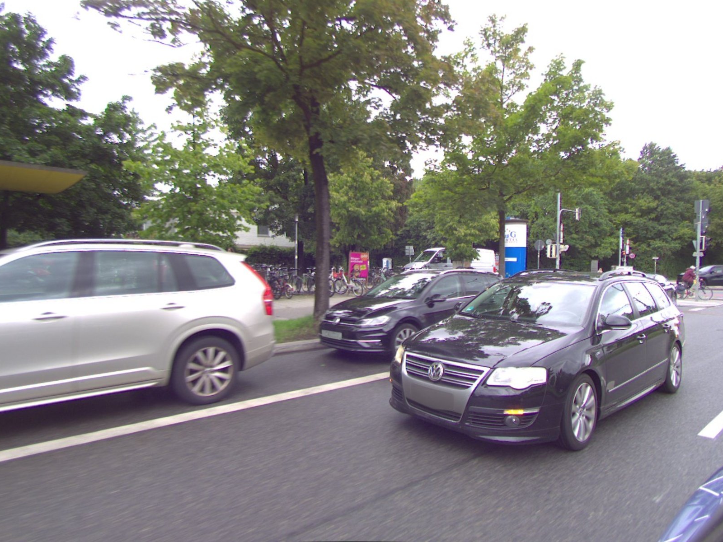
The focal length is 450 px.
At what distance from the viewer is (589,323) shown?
13.7 feet

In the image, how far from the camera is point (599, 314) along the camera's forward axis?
5007 mm

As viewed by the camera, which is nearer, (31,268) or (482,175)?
(31,268)

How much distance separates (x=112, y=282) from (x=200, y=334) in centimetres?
112

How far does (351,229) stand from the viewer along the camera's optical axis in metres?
19.0

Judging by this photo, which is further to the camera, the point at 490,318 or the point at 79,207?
the point at 79,207

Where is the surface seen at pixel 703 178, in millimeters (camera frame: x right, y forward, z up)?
(43064, 57183, 11201)

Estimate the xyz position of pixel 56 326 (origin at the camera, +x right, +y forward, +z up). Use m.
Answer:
(-2.75, 4.00, -0.49)

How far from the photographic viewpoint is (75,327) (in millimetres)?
4101

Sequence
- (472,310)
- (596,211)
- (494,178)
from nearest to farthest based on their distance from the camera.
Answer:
(472,310), (494,178), (596,211)

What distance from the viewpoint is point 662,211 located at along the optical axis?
2081 inches

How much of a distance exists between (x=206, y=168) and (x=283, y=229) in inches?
639

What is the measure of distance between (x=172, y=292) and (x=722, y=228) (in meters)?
62.6

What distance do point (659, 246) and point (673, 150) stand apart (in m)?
14.1

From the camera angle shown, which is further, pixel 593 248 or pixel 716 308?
pixel 593 248

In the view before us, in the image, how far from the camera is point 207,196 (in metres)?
14.6

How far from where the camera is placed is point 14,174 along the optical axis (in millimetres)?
13004

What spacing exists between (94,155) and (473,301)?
1941cm

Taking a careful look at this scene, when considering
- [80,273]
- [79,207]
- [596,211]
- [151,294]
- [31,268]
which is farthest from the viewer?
[596,211]

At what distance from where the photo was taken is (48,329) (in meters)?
3.96

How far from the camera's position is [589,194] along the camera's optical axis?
5126 centimetres

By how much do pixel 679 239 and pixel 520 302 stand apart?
55.7 metres

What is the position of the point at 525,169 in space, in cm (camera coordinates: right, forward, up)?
(507, 1395, 303)
